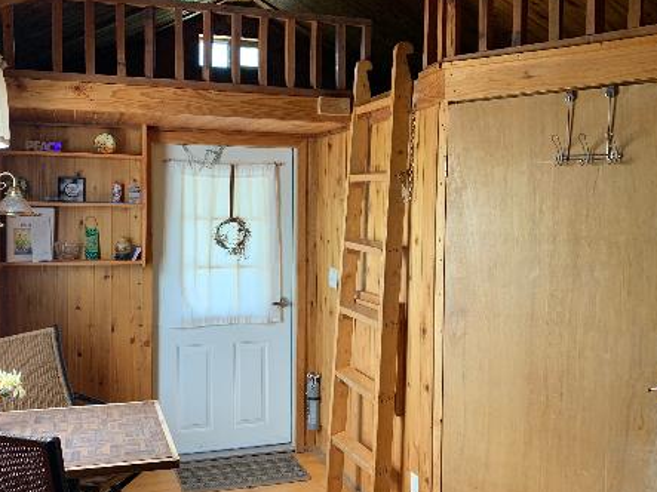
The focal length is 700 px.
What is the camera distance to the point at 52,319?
13.5 ft

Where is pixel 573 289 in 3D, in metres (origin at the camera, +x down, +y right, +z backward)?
(0.16, 0.91, -2.68)

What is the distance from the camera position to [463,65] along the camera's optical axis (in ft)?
9.55

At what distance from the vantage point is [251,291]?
14.9 feet

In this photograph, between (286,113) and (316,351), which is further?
(316,351)

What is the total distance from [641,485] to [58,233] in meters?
3.23

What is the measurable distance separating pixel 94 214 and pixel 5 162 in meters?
0.57

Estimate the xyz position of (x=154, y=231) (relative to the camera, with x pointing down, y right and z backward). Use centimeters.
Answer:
(-9, -107, -431)

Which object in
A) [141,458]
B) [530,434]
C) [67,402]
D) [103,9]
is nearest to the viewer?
[141,458]

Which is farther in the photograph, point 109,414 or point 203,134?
point 203,134

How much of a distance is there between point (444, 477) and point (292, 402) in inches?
69.1

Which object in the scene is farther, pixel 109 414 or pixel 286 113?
pixel 286 113

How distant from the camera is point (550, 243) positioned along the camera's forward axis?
2.74 m

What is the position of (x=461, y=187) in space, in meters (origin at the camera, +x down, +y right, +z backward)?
(-0.24, 0.56, -2.98)

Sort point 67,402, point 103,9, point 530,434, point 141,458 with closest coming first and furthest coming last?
point 141,458 → point 530,434 → point 67,402 → point 103,9

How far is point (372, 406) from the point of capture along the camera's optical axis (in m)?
3.68

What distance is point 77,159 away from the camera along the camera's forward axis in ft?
13.4

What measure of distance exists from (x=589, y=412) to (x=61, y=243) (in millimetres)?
2967

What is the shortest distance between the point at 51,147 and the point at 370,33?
1.93m

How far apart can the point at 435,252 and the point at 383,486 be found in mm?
1117

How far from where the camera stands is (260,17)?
3.75 metres

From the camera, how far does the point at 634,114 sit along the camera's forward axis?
251cm

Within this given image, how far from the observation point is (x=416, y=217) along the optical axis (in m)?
3.28
